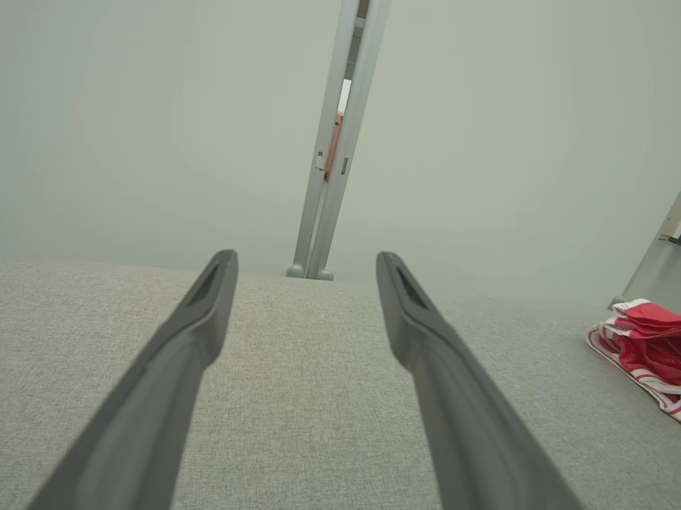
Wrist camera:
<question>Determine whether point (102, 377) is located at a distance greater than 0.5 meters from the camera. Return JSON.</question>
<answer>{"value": false}</answer>
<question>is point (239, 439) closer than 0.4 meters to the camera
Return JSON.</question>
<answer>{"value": true}</answer>
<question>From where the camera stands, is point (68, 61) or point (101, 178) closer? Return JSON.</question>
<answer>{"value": "point (68, 61)"}</answer>
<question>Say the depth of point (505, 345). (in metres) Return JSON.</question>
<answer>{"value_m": 0.438}</answer>
